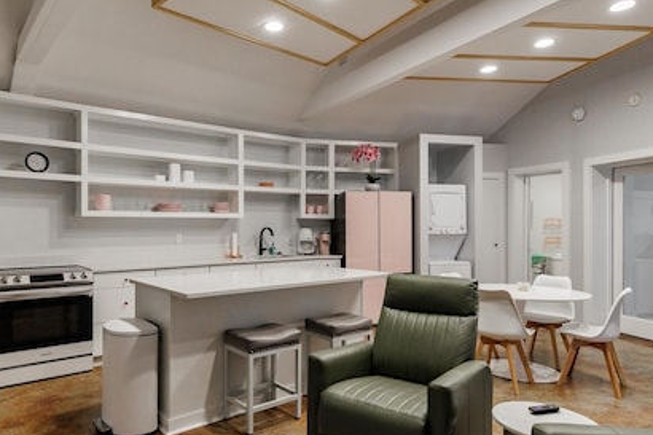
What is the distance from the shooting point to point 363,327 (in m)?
3.34

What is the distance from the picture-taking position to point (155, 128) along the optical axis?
4915 mm

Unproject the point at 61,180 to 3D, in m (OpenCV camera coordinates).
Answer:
(-2.49, -0.34, 4.14)

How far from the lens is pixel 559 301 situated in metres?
4.29

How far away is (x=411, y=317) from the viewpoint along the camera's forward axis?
271 centimetres

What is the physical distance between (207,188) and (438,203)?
9.97 ft

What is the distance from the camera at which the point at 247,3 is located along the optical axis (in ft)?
10.7

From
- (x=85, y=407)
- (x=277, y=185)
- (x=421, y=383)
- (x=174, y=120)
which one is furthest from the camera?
(x=277, y=185)

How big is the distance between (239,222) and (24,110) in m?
2.54

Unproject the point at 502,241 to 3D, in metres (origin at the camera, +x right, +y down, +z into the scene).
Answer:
(2.38, 0.33, 6.71)

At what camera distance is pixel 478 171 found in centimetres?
623

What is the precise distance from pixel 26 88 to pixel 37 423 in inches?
111

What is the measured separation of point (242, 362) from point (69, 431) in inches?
45.4

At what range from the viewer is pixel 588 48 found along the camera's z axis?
458 centimetres

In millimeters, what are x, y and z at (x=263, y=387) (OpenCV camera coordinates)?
(-455, 1207, 3258)

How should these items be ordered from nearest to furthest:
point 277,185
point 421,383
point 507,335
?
point 421,383, point 507,335, point 277,185

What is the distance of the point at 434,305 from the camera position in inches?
106

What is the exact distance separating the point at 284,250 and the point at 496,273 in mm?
2962

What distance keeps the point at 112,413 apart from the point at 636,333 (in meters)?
5.57

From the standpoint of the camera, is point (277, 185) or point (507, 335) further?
point (277, 185)

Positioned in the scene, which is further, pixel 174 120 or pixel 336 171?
pixel 336 171

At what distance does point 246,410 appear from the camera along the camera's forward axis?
294 centimetres

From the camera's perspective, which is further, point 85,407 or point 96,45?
point 96,45
